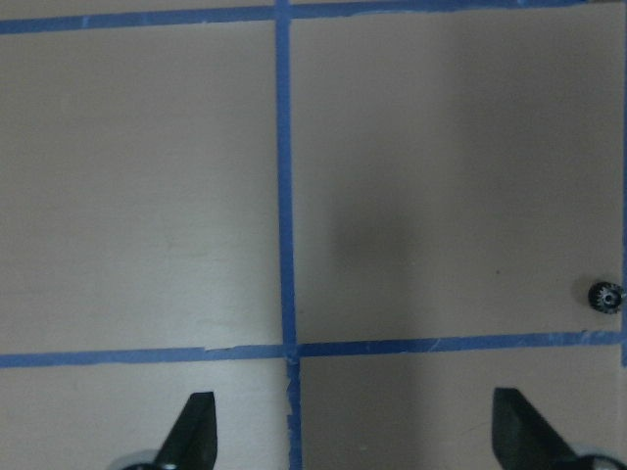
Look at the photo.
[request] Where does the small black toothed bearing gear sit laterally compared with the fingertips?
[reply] right: 7.3 inches
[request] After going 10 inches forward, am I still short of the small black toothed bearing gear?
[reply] nope
